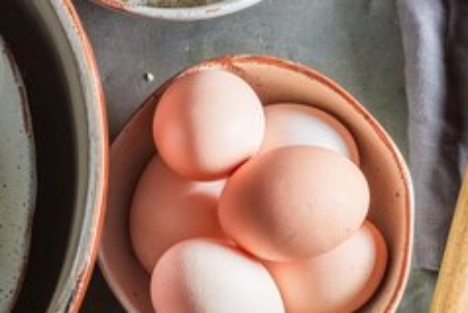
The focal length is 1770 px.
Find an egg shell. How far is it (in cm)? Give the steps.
Location: (293, 203)
Endpoints: (219, 217), (368, 187)
Size in pixels = sqrt((368 - 219)**2 + (217 - 187)**2) = 152 px
Real size ~ 5.7 cm
Distance from the camera = focal length * real size / size in pixels = 1770 * 5.7 / 152 = 66.4 cm
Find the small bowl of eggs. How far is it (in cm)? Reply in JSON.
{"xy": [258, 217], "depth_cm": 65.6}
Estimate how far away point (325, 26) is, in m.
0.764
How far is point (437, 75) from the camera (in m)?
0.749
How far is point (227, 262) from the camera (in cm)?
65.9
